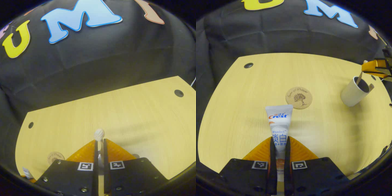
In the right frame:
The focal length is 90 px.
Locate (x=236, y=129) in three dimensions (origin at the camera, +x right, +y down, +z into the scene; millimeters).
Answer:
(-193, 126, 230)

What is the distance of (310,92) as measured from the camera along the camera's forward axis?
34.7 centimetres

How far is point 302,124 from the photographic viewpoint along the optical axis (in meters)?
0.27

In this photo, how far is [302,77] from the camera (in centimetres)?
39.0

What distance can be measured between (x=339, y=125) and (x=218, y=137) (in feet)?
1.50

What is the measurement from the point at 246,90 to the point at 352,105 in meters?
0.45

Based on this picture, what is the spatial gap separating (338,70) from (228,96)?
2.023 feet

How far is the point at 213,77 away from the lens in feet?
1.83

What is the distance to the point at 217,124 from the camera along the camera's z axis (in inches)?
8.77

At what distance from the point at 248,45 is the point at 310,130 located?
0.74 metres

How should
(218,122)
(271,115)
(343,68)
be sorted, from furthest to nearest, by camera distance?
(343,68) → (218,122) → (271,115)

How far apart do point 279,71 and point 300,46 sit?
32.3cm

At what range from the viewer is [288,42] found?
1.622 feet

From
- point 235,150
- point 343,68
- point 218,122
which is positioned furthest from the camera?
point 343,68

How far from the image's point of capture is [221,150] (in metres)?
0.17

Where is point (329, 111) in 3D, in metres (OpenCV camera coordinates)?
(0.136, 0.055, 0.305)

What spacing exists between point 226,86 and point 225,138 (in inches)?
11.33

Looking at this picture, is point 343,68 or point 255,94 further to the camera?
point 343,68

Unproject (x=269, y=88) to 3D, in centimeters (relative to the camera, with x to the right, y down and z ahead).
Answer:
(-10.0, -4.4, 33.9)

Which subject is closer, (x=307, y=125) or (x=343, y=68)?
(x=307, y=125)

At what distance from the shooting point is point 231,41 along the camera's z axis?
1.350ft

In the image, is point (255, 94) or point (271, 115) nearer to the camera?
point (271, 115)

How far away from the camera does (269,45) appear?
50.4 centimetres
